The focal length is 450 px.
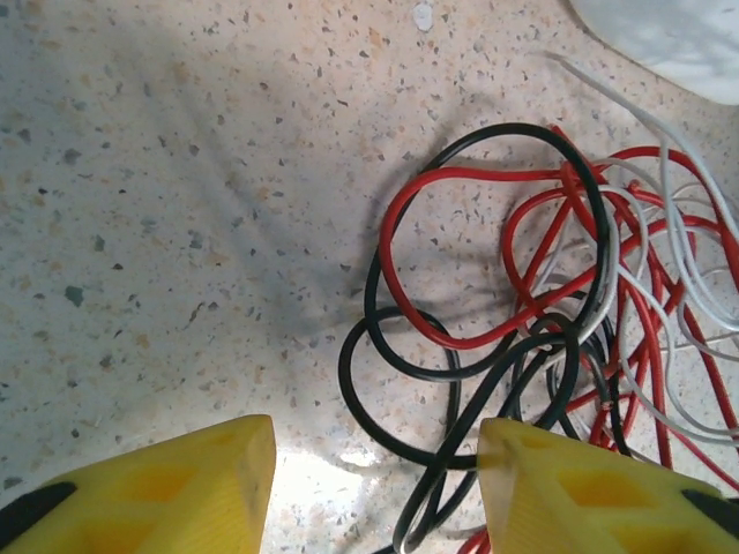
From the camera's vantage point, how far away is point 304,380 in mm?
121

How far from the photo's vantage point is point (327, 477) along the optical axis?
0.13m

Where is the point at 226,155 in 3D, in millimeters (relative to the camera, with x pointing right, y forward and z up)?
(-34, 106, 29)

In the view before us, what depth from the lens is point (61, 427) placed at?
0.09 metres

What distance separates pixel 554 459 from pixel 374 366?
0.216 ft

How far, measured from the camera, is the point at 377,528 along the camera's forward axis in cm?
13.6

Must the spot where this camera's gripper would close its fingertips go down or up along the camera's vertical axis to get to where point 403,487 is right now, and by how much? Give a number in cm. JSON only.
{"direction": "down", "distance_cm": 3.2}

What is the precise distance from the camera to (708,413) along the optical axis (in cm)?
23.1

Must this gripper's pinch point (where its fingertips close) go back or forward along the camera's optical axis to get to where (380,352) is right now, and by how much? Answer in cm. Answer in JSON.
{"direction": "forward", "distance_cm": 3.3}

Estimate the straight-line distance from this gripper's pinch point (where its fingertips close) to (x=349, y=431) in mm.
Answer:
37

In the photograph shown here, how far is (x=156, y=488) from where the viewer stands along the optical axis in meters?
0.07

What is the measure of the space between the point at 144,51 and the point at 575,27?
143 mm

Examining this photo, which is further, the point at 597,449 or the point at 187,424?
the point at 187,424

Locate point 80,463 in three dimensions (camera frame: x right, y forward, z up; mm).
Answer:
(-63, 97, -41)

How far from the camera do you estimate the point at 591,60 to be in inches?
6.49

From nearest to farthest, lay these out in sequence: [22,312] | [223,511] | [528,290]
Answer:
[223,511]
[22,312]
[528,290]

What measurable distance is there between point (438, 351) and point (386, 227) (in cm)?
4.5

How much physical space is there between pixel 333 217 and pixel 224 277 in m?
0.03

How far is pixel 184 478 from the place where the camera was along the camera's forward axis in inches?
2.79

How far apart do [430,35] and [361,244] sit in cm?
6.5

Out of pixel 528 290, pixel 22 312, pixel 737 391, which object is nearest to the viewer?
pixel 22 312

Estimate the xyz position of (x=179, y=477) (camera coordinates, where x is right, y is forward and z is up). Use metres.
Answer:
(-0.030, 0.071, -0.032)

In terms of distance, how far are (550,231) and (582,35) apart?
7.4 cm

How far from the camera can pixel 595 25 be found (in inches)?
6.00

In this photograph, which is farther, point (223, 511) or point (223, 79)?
point (223, 79)

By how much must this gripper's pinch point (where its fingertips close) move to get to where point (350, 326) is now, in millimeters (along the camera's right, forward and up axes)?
(-7, 33, 20)

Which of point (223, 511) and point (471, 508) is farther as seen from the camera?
point (471, 508)
